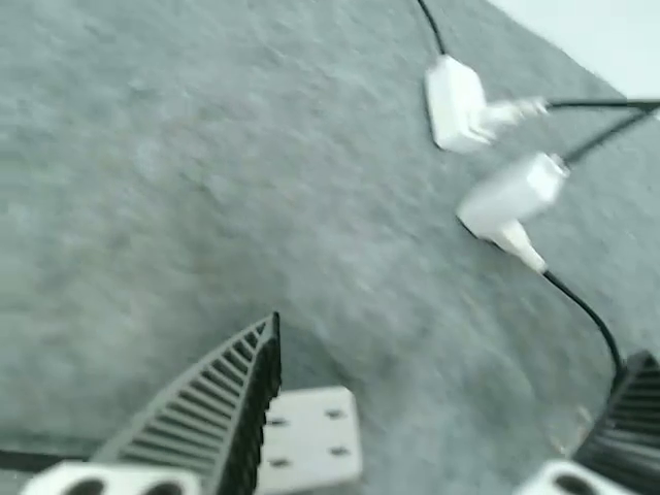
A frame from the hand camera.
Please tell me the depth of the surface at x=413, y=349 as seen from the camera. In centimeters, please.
approx. 21.2 cm
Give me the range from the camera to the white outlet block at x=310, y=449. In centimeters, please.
approx. 15.1 cm
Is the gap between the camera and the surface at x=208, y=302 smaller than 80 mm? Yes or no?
no
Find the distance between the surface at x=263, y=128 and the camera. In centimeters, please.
approx. 21.6 cm
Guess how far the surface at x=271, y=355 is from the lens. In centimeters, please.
approx. 11.1 cm
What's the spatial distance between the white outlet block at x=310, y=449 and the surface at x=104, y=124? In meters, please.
approx. 0.139 m
